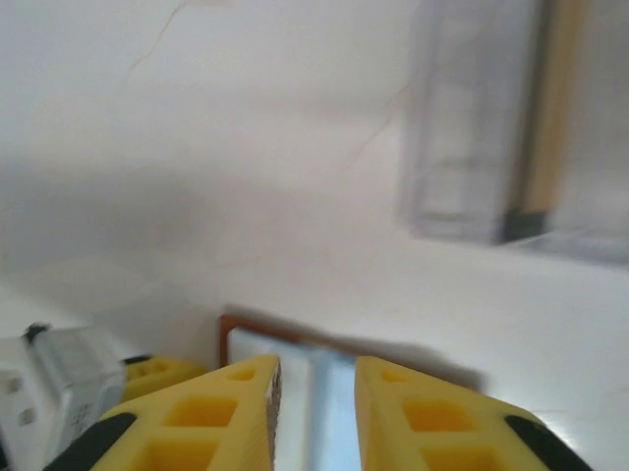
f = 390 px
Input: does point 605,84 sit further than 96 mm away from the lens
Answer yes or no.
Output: yes
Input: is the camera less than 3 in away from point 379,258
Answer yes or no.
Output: no
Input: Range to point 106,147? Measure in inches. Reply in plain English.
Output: The camera is separated from point 106,147 by 11 in.
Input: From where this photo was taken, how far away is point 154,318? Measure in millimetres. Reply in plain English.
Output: The range from the camera to point 154,318 is 287 mm.
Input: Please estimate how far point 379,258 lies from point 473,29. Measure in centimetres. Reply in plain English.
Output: A straight line from point 379,258 to point 473,29 would be 12 cm long.
